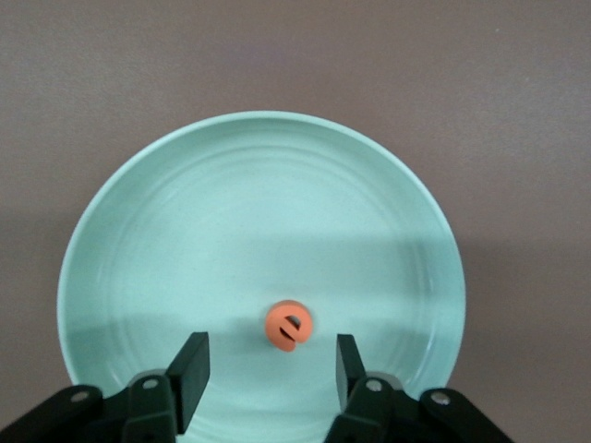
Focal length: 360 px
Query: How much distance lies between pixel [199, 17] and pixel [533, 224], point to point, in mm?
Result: 214 millimetres
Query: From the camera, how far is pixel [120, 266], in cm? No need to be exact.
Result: 18 centimetres
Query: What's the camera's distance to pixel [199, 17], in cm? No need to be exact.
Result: 18 centimetres
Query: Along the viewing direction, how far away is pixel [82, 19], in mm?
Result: 175 millimetres
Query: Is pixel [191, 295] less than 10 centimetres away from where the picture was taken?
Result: No
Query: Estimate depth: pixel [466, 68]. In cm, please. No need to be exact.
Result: 19 centimetres
